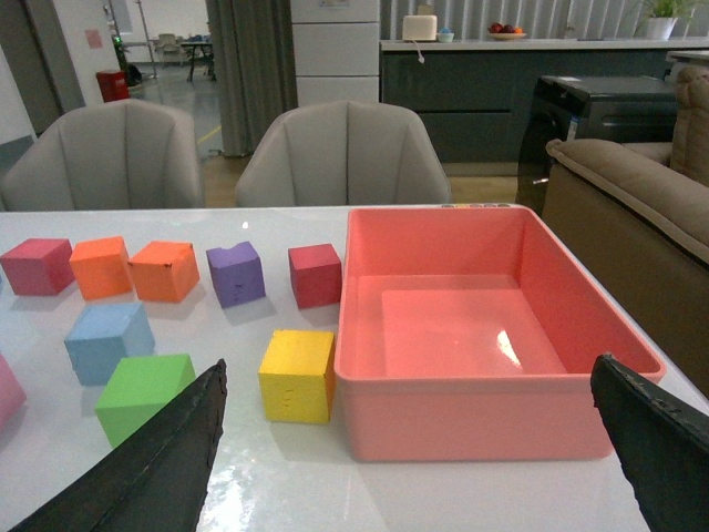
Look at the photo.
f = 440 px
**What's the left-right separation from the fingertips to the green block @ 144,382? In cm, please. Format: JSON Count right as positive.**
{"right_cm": -19.0}

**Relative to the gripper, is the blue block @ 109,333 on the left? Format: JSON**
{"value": true}

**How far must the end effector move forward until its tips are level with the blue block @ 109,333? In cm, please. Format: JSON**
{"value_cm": 27.0}

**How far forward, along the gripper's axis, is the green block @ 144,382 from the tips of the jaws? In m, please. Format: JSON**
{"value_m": 0.202}

